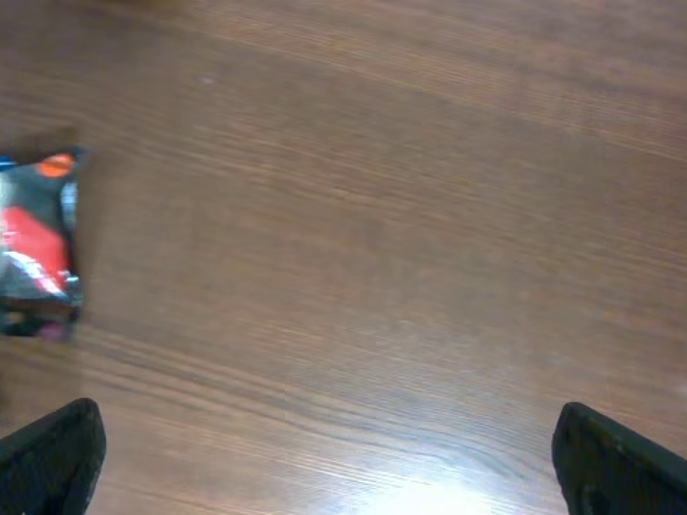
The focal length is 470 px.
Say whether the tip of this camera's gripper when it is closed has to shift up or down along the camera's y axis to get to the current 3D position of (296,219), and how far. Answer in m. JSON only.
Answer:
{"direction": "up", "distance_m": 0.063}

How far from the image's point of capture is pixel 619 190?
0.381m

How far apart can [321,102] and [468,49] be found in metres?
0.127

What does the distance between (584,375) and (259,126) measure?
12.52 inches

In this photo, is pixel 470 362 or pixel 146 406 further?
pixel 470 362

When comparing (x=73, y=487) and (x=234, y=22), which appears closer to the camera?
(x=73, y=487)

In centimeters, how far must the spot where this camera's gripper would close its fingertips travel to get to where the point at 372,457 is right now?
27.9

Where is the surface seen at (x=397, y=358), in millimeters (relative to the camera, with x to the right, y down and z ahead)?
(40, 76, 354)

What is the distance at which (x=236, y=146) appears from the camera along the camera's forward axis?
13.77 inches

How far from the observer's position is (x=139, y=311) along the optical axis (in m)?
0.336

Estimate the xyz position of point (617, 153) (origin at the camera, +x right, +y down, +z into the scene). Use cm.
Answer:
(22.2, -8.4, 38.2)

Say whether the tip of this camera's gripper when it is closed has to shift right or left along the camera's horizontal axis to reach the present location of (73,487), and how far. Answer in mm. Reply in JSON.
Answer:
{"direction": "left", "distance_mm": 46}

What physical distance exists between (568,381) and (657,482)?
1.088 feet

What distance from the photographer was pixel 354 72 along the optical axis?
363 mm

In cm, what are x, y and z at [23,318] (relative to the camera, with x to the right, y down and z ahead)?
(-22.3, 4.2, 31.3)

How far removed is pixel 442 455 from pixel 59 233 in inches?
12.70

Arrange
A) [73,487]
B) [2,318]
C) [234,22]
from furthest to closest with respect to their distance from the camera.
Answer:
[234,22], [2,318], [73,487]

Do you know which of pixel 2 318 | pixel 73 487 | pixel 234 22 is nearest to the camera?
pixel 73 487

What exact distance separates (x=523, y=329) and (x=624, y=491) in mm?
305

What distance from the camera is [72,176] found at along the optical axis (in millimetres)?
320

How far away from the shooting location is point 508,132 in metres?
0.373

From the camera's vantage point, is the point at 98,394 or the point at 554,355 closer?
the point at 98,394

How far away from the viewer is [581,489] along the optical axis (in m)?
0.088

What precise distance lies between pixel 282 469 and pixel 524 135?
0.319 m

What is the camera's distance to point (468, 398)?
14.09 inches

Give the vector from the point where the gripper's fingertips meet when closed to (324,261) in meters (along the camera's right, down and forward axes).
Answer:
(-0.011, -0.032, 0.257)

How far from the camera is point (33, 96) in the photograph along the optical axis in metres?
0.336
